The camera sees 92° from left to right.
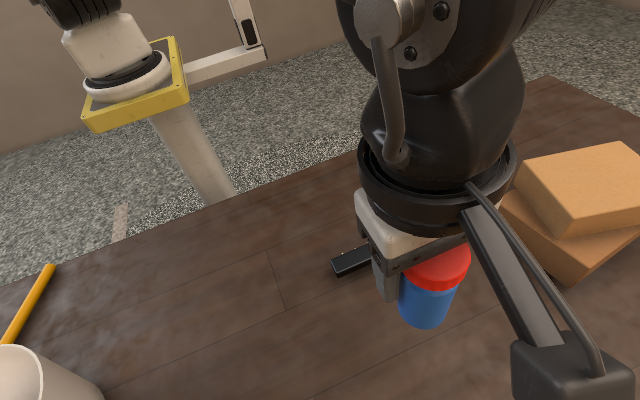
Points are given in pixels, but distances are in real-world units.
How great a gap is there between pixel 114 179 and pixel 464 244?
2389 mm

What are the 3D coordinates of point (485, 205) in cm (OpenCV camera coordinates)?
(6.0, 0.2, 11.2)

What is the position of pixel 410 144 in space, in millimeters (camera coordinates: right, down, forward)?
(35, -21, 120)

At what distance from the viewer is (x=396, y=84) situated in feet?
0.28

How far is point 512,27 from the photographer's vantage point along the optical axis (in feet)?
0.24

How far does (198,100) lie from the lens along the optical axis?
2.61m

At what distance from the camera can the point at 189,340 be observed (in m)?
0.46

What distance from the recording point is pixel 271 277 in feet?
1.68

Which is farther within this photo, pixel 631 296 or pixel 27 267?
pixel 27 267

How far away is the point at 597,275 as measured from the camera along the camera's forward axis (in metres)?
0.43

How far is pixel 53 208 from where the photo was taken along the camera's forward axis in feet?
6.47

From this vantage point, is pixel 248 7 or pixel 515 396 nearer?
pixel 515 396

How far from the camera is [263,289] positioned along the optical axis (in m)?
0.50

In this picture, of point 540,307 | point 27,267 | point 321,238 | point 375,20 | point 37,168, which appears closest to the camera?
point 375,20

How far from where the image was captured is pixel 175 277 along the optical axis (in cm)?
54.1

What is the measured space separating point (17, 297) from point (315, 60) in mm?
2653

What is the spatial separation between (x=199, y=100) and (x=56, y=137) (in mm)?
1222

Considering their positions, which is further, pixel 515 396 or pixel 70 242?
pixel 70 242

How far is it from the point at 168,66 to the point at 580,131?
78.0cm

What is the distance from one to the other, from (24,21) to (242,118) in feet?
4.96

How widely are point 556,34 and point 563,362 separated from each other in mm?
3169

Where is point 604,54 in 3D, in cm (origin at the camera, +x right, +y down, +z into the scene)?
(193.7, -99.0, 211.3)

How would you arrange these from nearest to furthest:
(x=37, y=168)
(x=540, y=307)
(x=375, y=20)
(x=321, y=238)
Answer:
1. (x=375, y=20)
2. (x=540, y=307)
3. (x=321, y=238)
4. (x=37, y=168)
